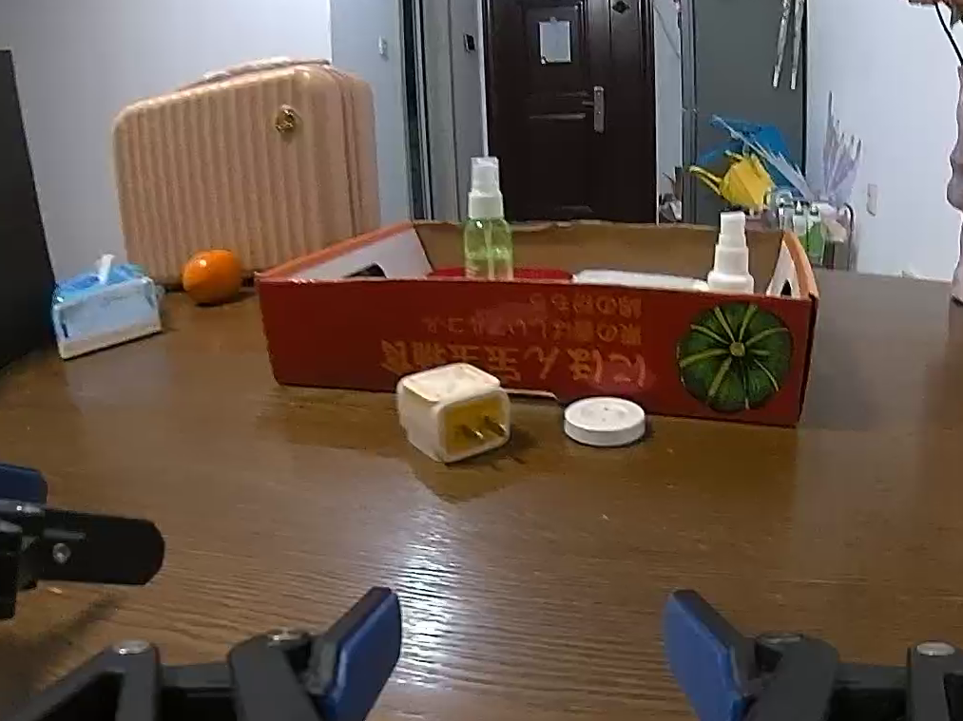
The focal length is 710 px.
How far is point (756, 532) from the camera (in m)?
0.265
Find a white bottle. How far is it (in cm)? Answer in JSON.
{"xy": [731, 258], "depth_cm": 39.2}
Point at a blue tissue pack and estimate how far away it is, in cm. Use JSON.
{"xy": [103, 306], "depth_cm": 53.3}
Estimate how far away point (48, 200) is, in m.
3.004
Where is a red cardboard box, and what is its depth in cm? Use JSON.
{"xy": [683, 353], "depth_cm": 34.6}
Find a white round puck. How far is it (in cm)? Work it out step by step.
Location: (593, 422)
Endpoints: (564, 422), (645, 422)
Span in the image = 645 - 564 = 81 px
Actual span ≈ 3.9 cm
Distance = focal length * actual span / span in the image = 710 * 3.9 / 81 = 34.2 cm
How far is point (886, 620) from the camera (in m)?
0.211
